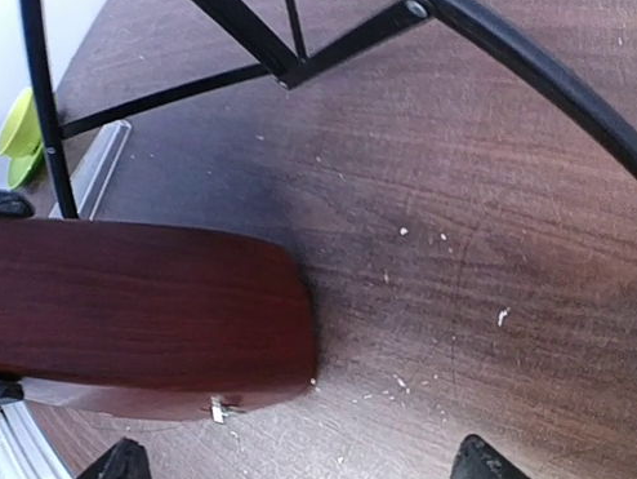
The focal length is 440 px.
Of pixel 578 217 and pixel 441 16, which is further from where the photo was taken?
pixel 578 217

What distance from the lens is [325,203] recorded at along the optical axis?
251 millimetres

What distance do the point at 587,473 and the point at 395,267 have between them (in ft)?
0.442

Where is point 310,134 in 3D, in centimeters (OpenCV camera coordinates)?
(-0.5, -6.6, 27.4)

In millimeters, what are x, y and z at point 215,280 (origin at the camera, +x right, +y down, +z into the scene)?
(-44, 18, 184)

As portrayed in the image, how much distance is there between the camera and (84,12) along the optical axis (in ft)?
2.084

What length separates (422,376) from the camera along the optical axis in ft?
0.633

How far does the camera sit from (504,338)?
0.179 m

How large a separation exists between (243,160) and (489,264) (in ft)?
0.596

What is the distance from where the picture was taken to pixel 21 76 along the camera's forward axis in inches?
22.77

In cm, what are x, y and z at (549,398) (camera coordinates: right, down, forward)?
(9.9, 6.7, 16.0)

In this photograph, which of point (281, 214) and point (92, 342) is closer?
point (92, 342)

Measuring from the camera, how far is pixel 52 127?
221mm

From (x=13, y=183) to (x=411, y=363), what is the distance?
62.2 cm

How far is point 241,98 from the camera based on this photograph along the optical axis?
0.322 m

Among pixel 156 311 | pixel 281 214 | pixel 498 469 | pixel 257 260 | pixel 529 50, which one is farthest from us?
pixel 281 214

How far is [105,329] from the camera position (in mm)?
141

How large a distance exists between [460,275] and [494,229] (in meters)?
0.027

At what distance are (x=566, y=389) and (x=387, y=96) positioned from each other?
0.612 ft

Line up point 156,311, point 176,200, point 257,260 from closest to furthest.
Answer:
point 156,311, point 257,260, point 176,200

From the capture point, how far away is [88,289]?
0.468 feet

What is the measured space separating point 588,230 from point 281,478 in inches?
7.72

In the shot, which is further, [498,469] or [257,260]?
[257,260]
